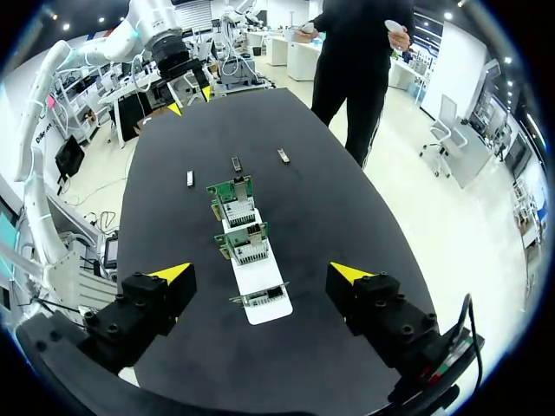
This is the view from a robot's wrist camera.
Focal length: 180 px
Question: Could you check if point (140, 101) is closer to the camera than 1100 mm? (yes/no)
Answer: No

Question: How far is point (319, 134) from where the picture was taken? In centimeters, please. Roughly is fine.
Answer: 53 cm

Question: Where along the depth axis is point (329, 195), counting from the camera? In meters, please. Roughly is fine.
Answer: 0.41 m

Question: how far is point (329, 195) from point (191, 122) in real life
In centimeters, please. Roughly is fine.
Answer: 55 cm

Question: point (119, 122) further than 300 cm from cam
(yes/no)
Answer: No

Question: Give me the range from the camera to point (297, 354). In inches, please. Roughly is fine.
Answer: 9 in

